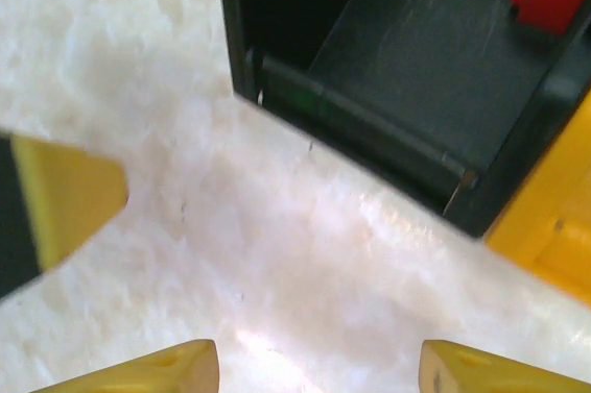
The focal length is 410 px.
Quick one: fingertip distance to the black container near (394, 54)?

About 5.7 inches

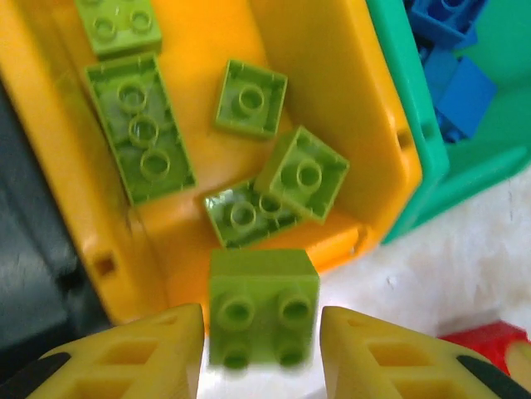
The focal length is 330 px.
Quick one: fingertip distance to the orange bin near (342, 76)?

About 3.9 inches

